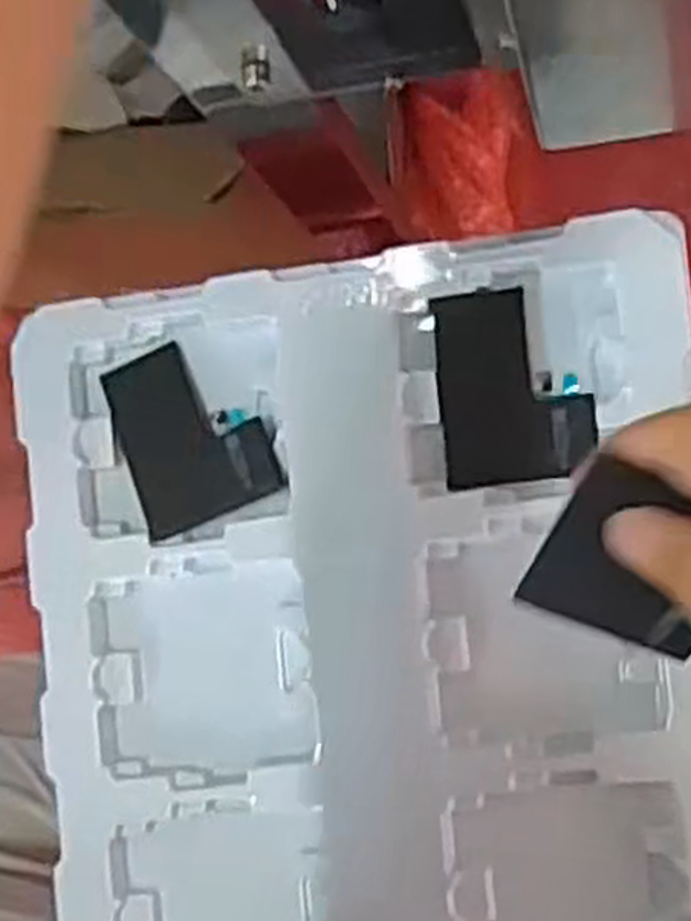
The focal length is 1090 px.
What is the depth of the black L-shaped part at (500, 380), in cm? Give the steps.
Edges: (503, 288), (525, 483)
Physical span: about 7.9 cm
Apparent span = sqrt((525 - 503)^2 + (483 - 288)^2) = 196 px
Depth = focal length * physical span / apparent span = 1090 * 7.9 / 196 = 43.9 cm
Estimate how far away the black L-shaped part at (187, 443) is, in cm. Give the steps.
Edges: (161, 344), (223, 517)
Physical span: about 7.6 cm
Apparent span = sqrt((223 - 161)^2 + (517 - 344)^2) = 184 px
Depth = focal length * physical span / apparent span = 1090 * 7.6 / 184 = 45.0 cm
